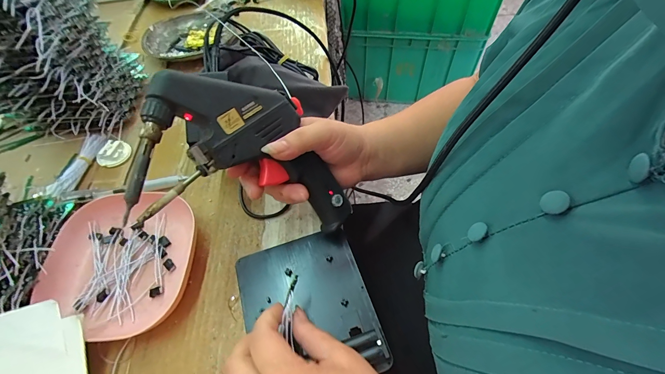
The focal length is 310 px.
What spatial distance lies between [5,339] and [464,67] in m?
1.48

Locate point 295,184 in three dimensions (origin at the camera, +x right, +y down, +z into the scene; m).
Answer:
(-0.032, -0.003, 0.275)

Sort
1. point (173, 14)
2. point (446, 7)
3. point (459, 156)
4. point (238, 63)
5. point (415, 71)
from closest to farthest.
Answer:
point (459, 156) < point (238, 63) < point (173, 14) < point (446, 7) < point (415, 71)

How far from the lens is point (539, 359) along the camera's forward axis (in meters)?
0.13

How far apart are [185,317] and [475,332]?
24.8cm

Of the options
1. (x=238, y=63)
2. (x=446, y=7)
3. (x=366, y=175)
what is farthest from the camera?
(x=446, y=7)

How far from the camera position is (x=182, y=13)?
0.57 meters

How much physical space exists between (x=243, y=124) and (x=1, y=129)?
0.40 m

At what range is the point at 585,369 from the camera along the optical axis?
0.12m

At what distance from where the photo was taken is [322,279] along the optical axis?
29.7 centimetres

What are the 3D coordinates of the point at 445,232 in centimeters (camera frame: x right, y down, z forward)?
(7.6, 3.1, 21.0)

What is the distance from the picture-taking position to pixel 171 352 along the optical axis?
0.886 feet

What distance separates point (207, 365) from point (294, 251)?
4.74 inches

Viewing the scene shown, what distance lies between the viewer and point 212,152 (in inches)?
9.00

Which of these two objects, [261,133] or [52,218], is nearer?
[261,133]

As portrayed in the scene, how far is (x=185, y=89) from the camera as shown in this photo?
0.21 m

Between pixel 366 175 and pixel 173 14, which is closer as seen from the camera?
pixel 366 175

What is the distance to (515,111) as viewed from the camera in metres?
0.20

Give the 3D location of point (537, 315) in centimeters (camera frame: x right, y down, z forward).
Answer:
(9.2, 5.8, 14.0)

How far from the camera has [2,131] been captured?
1.326 feet

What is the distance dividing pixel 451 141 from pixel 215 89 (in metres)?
0.17

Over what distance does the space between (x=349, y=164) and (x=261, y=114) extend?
97mm
